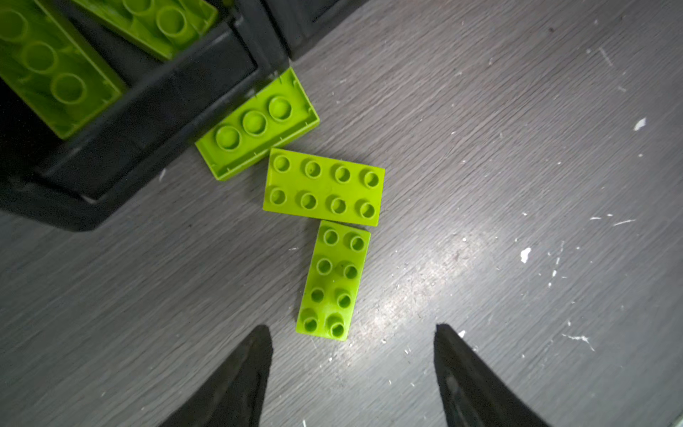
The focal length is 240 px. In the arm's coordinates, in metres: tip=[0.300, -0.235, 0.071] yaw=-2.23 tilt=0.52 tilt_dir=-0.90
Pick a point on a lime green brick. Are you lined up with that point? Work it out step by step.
Lime green brick: at (340, 252)
Going straight down, the gripper lands at: (335, 299)
Gap right in the picture ≈ 0.003 m
Gap up in the picture ≈ 0.026 m
Picture right, in the arm's axes = (cos(yaw), sin(yaw)) = (cos(-2.23), sin(-2.23)) = (-0.612, -0.790)
Picture up, in the arm's axes = (-sin(yaw), cos(yaw)) = (0.790, -0.612)
Move = gap right × picture right + gap up × picture up = 0.003 × (-0.612, -0.790) + 0.026 × (0.790, -0.612) = (0.019, -0.018) m
Goal = tip + move = (0.300, -0.235) + (0.019, -0.018) = (0.319, -0.253) m
Distance to move = √(0.019² + (-0.018)²) = 0.026 m
Lined up (within 0.02 m)? 0.026 ≥ 0.02, so no
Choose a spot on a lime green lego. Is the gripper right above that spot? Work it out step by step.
Lime green lego: at (276, 116)
Going straight down, the gripper lands at: (335, 299)
Gap right in the picture ≈ -0.034 m
Gap up in the picture ≈ 0.099 m
Picture right, in the arm's axes = (cos(yaw), sin(yaw)) = (cos(-2.23), sin(-2.23)) = (-0.612, -0.790)
Picture up, in the arm's axes = (-sin(yaw), cos(yaw)) = (0.790, -0.612)
Move = gap right × picture right + gap up × picture up = -0.034 × (-0.612, -0.790) + 0.099 × (0.790, -0.612) = (0.099, -0.034) m
Goal = tip + move = (0.300, -0.235) + (0.099, -0.034) = (0.399, -0.269) m
Distance to move = √(0.099² + (-0.034)²) = 0.105 m
Lined up (within 0.02 m)? 0.105 ≥ 0.02, so no
